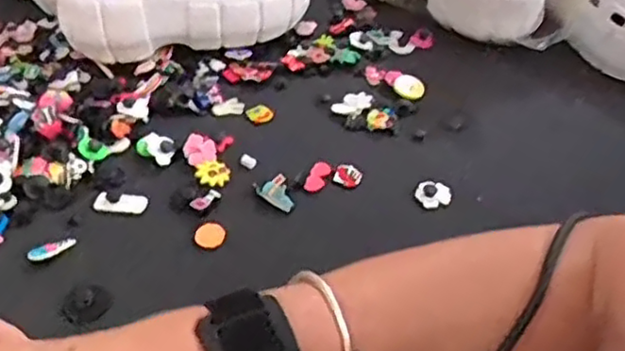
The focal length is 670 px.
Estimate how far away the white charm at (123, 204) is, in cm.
53.1
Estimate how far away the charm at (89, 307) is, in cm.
46.5
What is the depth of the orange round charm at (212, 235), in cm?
50.7
